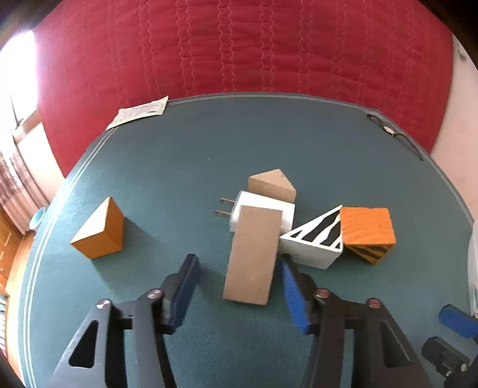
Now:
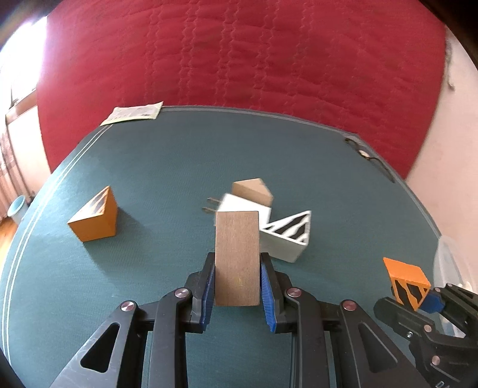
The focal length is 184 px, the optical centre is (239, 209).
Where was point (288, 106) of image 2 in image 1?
[302, 85]
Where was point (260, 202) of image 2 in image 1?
[281, 198]
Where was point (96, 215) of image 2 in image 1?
[97, 232]
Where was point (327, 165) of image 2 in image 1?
[353, 145]
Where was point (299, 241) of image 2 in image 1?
[334, 247]
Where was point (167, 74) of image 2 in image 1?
[168, 67]
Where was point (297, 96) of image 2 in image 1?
[310, 73]
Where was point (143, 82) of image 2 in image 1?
[145, 79]
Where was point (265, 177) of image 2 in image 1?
[285, 168]
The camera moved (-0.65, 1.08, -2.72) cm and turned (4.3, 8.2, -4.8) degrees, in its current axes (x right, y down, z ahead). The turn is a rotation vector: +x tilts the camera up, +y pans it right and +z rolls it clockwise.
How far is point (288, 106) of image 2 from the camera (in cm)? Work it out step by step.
In image 1: (302, 85)
Lens distortion: too large to triangulate
Estimated depth ≈ 46.4 cm
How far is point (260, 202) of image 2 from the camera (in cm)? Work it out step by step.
In image 1: (281, 198)
Lens distortion: small
Corrected for the turn = (281, 198) rotated by (-4.3, -8.2, 4.8) degrees = (254, 214)
Disparity in y = 214 − 202 = 12 px
Pixels from centre = 214 − 209 = 5 px
Depth = (focal length × move down − pixels from centre × move ahead) / disparity = (184 × 1.08 − 5 × (-2.72)) / 12 = (198.72 − (-13.6)) / 12 = 212.32 / 12 = 17.7 cm
